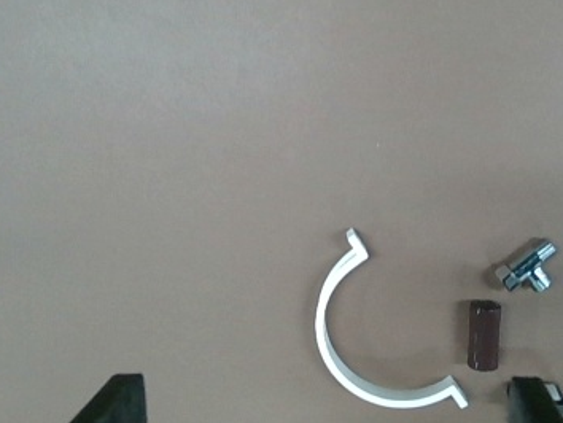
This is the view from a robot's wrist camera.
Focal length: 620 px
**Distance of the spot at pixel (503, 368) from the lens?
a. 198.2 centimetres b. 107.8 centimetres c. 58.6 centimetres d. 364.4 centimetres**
c.

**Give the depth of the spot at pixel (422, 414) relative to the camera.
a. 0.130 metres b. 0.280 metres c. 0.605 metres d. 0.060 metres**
c.

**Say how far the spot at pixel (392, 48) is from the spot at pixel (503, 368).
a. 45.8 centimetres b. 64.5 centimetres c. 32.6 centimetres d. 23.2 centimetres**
c.

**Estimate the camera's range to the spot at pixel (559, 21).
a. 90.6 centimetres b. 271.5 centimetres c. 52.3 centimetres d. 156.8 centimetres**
c.

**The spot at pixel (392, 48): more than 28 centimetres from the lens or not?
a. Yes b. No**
a.

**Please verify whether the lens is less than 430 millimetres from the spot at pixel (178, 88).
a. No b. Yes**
a.

